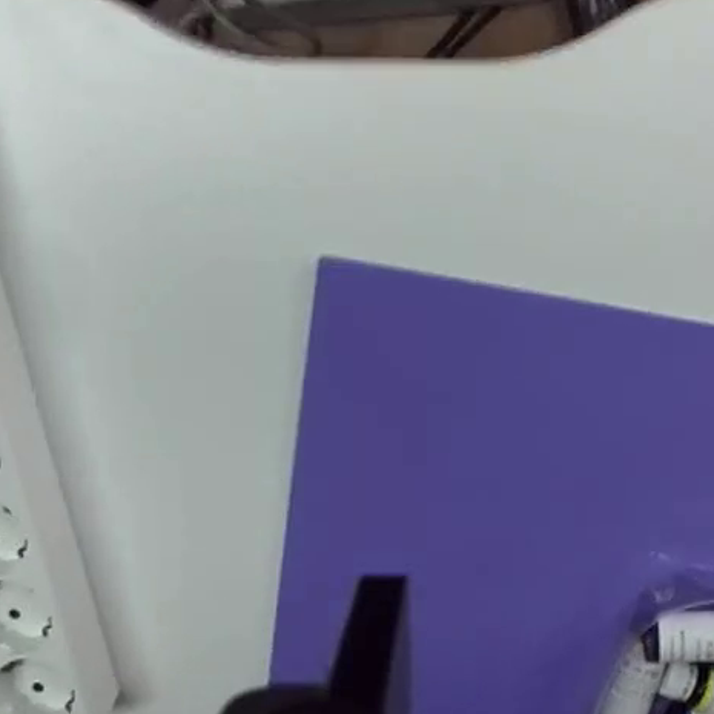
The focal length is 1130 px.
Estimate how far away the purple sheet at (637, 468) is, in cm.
58.8
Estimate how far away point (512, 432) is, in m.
0.54
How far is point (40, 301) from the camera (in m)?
0.52
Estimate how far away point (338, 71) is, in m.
0.48
